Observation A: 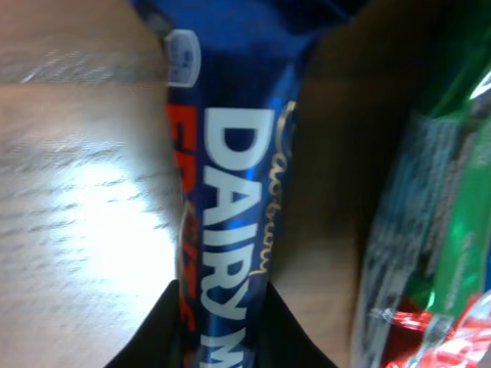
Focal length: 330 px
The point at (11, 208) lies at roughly 0.084 meters from the camera.
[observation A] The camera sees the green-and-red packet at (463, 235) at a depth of 0.066 meters.
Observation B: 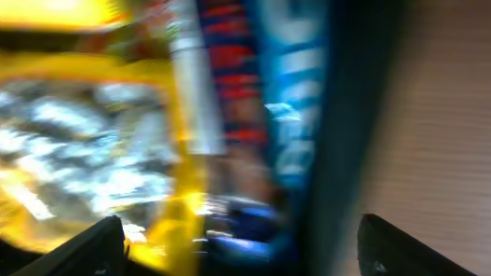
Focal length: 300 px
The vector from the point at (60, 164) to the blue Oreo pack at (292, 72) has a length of 0.100 meters.
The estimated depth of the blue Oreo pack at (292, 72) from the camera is 0.116 meters.
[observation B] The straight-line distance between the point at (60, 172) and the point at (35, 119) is 0.024 meters.
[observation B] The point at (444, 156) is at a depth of 0.176 meters.
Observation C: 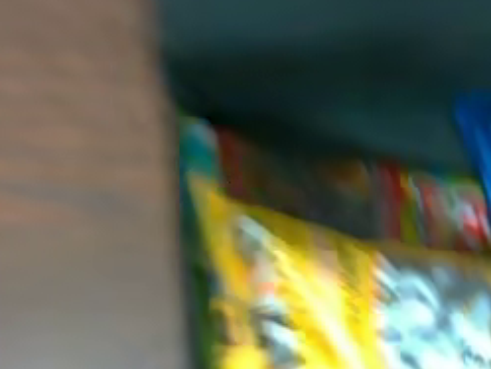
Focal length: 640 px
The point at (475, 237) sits 0.270 meters from the camera.
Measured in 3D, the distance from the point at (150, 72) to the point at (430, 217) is 0.139 meters.
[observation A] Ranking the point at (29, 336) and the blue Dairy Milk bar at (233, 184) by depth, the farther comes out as the point at (29, 336).
